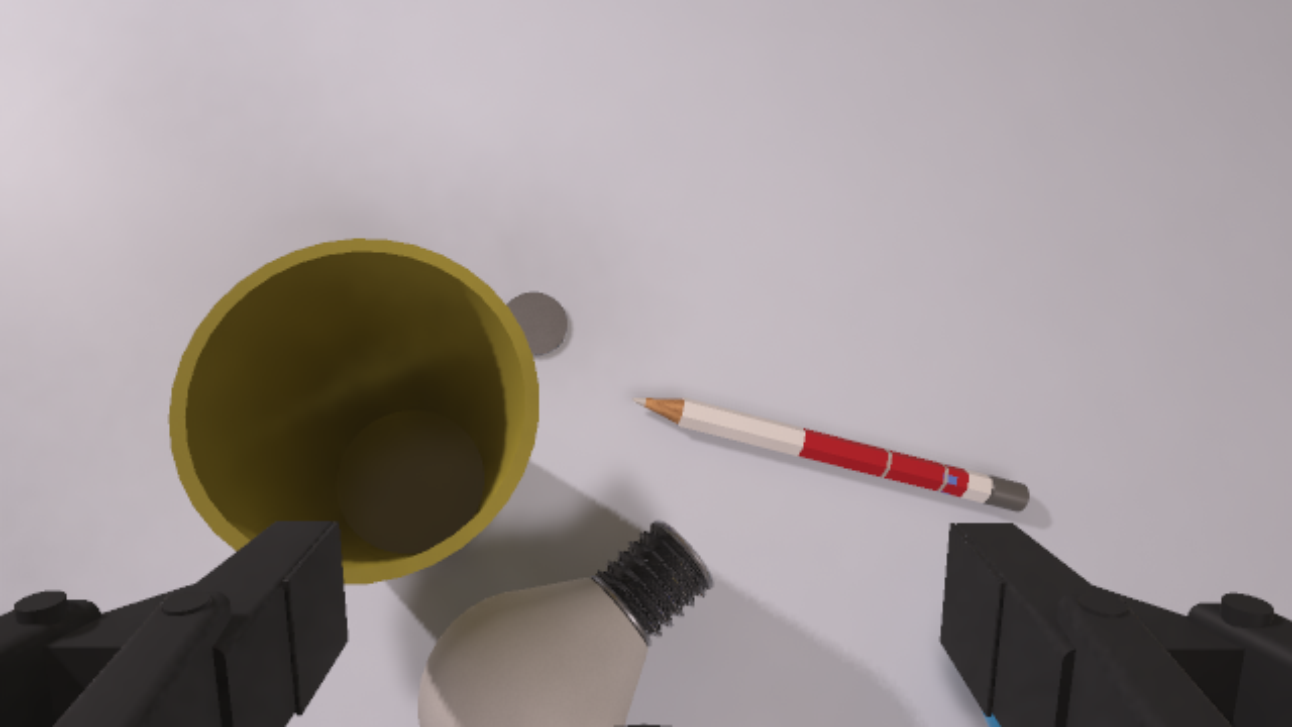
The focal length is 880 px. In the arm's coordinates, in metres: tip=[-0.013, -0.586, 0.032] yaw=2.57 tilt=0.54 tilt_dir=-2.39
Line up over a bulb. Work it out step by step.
Bulb: at (562, 643)
Going straight down, the gripper lands at: (579, 604)
Error right in the image ≈ -0.006 m
Error up in the image ≈ -0.010 m
Image right, in the arm's axes = (cos(yaw), sin(yaw)) = (cos(2.57), sin(2.57)) = (-0.841, 0.541)
Image up, in the arm's axes = (-sin(yaw), cos(yaw)) = (-0.541, -0.841)
Move = error right × image right + error up × image up = -0.006 × (-0.841, 0.541) + (-0.010) × (-0.541, -0.841) = (0.010, 0.005) m
Goal = tip + move = (-0.013, -0.586) + (0.010, 0.005) = (-0.003, -0.581) m
Distance to move = √(0.010² + 0.005²) = 0.011 m
Lined up before moving (within 0.02 m)? 0.011 < 0.02, so yes
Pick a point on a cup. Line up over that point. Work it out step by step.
Cup: at (356, 404)
Going straight down, the gripper lands at: (579, 604)
Error right in the image ≈ -0.066 m
Error up in the image ≈ 0.056 m
Image right, in the arm's axes = (cos(yaw), sin(yaw)) = (cos(2.57), sin(2.57)) = (-0.841, 0.541)
Image up, in the arm's axes = (-sin(yaw), cos(yaw)) = (-0.541, -0.841)
Move = error right × image right + error up × image up = -0.066 × (-0.841, 0.541) + 0.056 × (-0.541, -0.841) = (0.025, -0.083) m
Goal = tip + move = (-0.013, -0.586) + (0.025, -0.083) = (0.012, -0.669) m
Distance to move = √(0.025² + (-0.083)²) = 0.087 m
Lined up before moving (within 0.02 m)? 0.087 ≥ 0.02, so no
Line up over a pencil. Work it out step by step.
Pencil: at (840, 453)
Going straight down, the gripper lands at: (579, 604)
Error right in the image ≈ 0.086 m
Error up in the image ≈ 0.049 m
Image right, in the arm's axes = (cos(yaw), sin(yaw)) = (cos(2.57), sin(2.57)) = (-0.841, 0.541)
Image up, in the arm's axes = (-sin(yaw), cos(yaw)) = (-0.541, -0.841)
Move = error right × image right + error up × image up = 0.086 × (-0.841, 0.541) + 0.049 × (-0.541, -0.841) = (-0.099, 0.005) m
Goal = tip + move = (-0.013, -0.586) + (-0.099, 0.005) = (-0.112, -0.581) m
Distance to move = √((-0.099)² + 0.005²) = 0.099 m
Lined up before moving (within 0.02 m)? 0.099 ≥ 0.02, so no
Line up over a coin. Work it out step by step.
Coin: at (540, 322)
Going straight down, the gripper lands at: (579, 604)
Error right in the image ≈ -0.013 m
Error up in the image ≈ 0.093 m
Image right, in the arm's axes = (cos(yaw), sin(yaw)) = (cos(2.57), sin(2.57)) = (-0.841, 0.541)
Image up, in the arm's axes = (-sin(yaw), cos(yaw)) = (-0.541, -0.841)
Move = error right × image right + error up × image up = -0.013 × (-0.841, 0.541) + 0.093 × (-0.541, -0.841) = (-0.039, -0.085) m
Goal = tip + move = (-0.013, -0.586) + (-0.039, -0.085) = (-0.052, -0.671) m
Distance to move = √((-0.039)² + (-0.085)²) = 0.094 m
Lined up before moving (within 0.02 m)? 0.094 ≥ 0.02, so no
